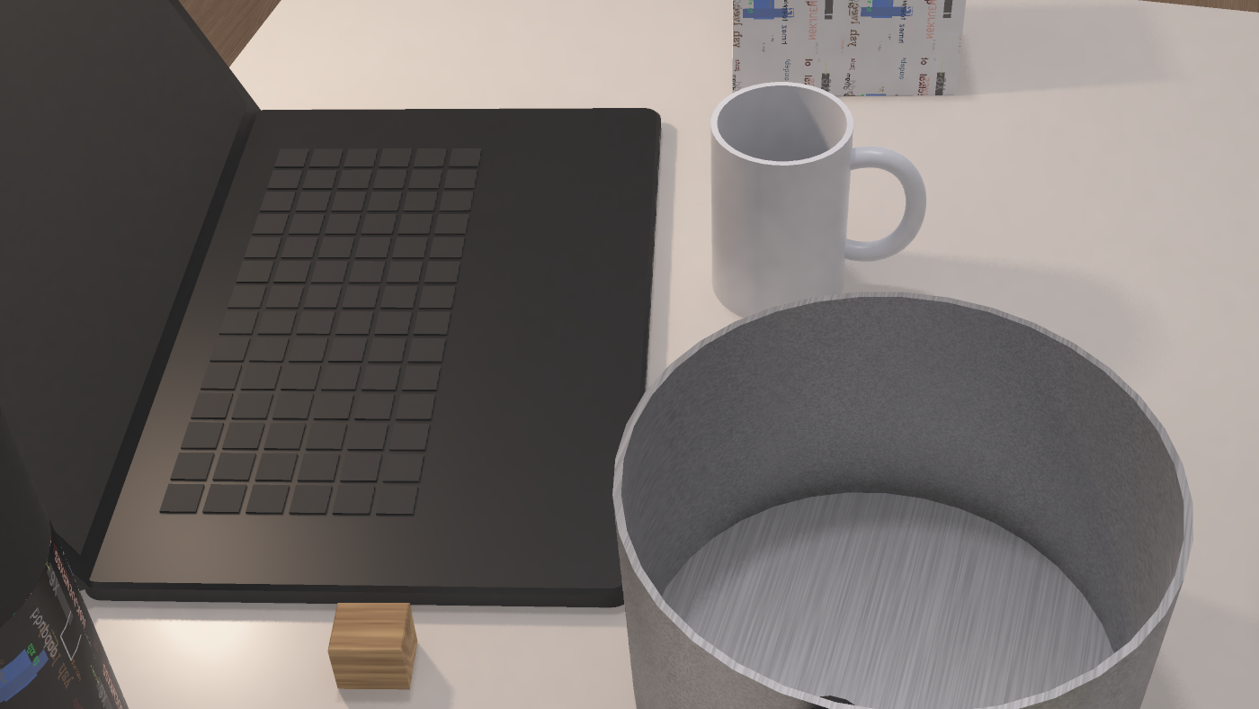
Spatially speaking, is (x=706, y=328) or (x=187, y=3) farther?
(x=187, y=3)

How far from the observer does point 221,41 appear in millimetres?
2535

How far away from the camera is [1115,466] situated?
2.085 ft

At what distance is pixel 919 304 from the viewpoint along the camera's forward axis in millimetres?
657

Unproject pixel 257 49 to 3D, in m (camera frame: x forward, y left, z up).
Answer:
(1.016, 0.225, 0.184)

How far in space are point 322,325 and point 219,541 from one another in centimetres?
13.7

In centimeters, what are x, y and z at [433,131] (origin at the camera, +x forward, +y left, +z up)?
(92.6, 10.9, 12.3)

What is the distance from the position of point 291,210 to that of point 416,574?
0.863ft

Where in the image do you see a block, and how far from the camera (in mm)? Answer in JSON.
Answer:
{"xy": [372, 646], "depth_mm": 654}

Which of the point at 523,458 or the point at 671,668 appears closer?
the point at 671,668

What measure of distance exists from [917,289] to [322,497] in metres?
0.310

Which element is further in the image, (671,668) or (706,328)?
(706,328)

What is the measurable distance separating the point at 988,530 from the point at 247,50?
553mm

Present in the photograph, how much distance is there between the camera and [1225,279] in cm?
82.9

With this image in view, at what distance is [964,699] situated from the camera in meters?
0.651

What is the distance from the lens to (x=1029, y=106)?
3.090 feet

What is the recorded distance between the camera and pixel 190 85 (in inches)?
34.98

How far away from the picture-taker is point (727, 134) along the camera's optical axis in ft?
2.629

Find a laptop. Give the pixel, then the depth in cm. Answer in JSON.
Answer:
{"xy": [313, 327], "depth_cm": 81.1}
